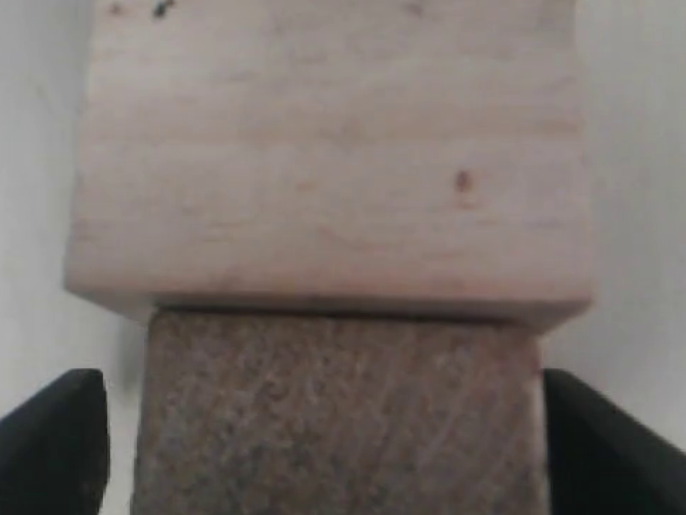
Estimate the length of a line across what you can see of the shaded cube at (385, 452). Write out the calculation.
Physical span ≈ 4.2 cm
Opposite edges: (137, 452), (545, 452)
Span in pixels = 545 − 137 = 408 px
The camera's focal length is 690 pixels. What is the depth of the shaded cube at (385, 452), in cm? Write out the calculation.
Depth = focal length × physical span / span in pixels = 690 × 4.2 / 408 = 7.1 cm
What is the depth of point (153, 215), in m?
0.073
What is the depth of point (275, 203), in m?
0.072
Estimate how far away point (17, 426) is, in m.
0.094
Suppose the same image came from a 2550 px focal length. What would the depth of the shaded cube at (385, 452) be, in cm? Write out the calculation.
Depth = focal length × physical span / span in pixels = 2550 × 4.2 / 408 = 26.2 cm
